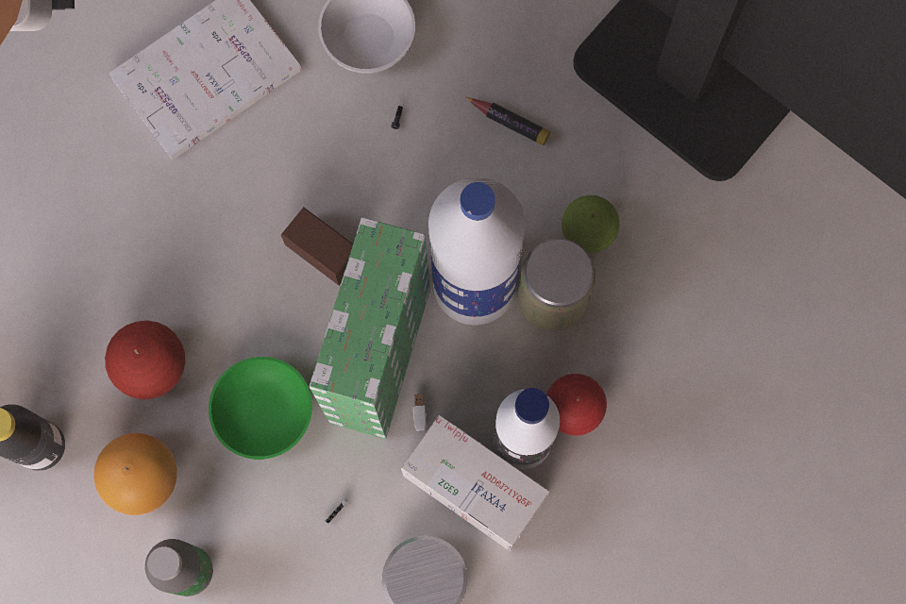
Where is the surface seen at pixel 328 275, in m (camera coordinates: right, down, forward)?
(-0.129, -0.028, 1.608)

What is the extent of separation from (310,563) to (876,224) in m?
0.692

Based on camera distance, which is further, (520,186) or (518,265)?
(520,186)

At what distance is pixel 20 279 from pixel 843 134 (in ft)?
2.830

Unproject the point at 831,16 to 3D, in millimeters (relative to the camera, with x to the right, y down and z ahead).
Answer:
(334, -252, 1358)

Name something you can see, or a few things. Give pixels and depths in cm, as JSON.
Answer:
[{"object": "marker", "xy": [511, 121], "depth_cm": 164.8}, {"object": "block", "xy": [318, 244], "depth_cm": 159.0}]

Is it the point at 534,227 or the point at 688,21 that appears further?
the point at 534,227

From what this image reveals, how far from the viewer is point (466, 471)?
4.951 feet

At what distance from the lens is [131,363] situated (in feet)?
5.032

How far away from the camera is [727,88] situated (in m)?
1.662

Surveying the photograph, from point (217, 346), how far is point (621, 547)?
0.466m

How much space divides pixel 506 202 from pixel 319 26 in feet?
1.303

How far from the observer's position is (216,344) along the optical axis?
1.612m

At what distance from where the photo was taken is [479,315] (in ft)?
5.155

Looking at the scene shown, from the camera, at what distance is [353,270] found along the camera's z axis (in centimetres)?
139.9

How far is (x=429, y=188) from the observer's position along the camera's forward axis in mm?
1649

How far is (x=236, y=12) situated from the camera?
1681mm
